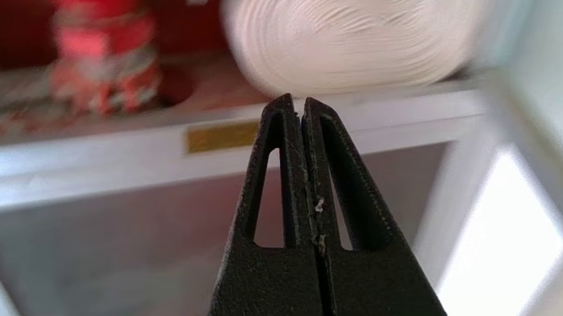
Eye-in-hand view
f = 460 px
- Let me check the distance from point [87, 283] to the rolled hose @ [364, 1].
a) 65.9 centimetres
b) 47.0 centimetres
- b
- The rolled hose @ [364, 1] or point [87, 283], which one's closer?
a) point [87, 283]
b) the rolled hose @ [364, 1]
- b
- How much distance separates the camera from point [78, 305]?
a) 60.3 centimetres
b) 132.5 centimetres
c) 640.0 centimetres
d) 291.2 centimetres
- a
- Let me know whether point [488, 25] is farther from the camera than 23 centimetres.
a) Yes
b) No
- a
- Which is nearer to the camera, would you say: point [454, 169] or the silver crossbar @ [123, 151]?
a) point [454, 169]
b) the silver crossbar @ [123, 151]
- b
